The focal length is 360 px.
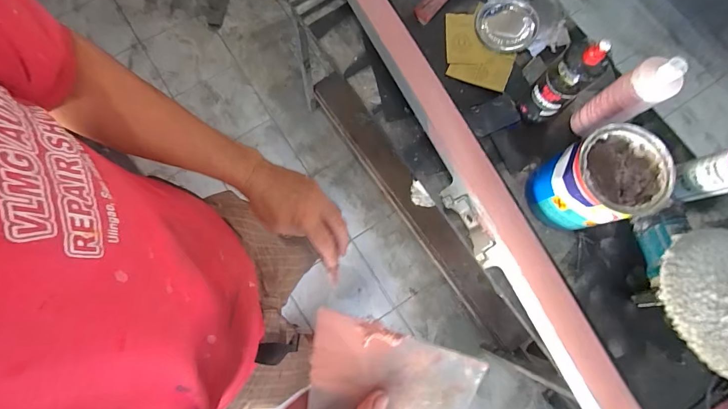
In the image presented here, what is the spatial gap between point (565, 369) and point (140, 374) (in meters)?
0.78

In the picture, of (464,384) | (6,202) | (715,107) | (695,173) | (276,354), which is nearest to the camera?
(6,202)

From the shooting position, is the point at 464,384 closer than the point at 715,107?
Yes

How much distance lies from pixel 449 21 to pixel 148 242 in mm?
905

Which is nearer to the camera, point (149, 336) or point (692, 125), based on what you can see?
point (149, 336)

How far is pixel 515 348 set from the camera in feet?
4.17

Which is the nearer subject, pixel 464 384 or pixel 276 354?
pixel 464 384

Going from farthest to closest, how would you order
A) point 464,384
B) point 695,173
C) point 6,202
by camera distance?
point 695,173, point 464,384, point 6,202

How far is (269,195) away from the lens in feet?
1.44

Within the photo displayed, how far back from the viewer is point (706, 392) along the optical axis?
3.451 feet

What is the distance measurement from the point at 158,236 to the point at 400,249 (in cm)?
116.0

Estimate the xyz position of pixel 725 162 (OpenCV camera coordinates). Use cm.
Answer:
(73.0, -8.6, 72.7)

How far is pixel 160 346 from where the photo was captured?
0.27 m

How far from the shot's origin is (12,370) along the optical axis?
171mm

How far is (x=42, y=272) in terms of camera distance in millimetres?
188

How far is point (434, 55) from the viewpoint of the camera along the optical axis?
90.2cm

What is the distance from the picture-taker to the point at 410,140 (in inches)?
33.36

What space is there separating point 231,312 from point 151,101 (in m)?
0.25

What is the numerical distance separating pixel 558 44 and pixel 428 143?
18.26 inches

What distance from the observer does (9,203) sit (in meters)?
0.18

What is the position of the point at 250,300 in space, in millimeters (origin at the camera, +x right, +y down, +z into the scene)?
(-128, 108, 407)

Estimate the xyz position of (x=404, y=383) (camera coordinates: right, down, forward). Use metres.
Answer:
(0.033, 0.149, 0.304)

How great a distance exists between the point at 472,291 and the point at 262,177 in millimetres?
1100
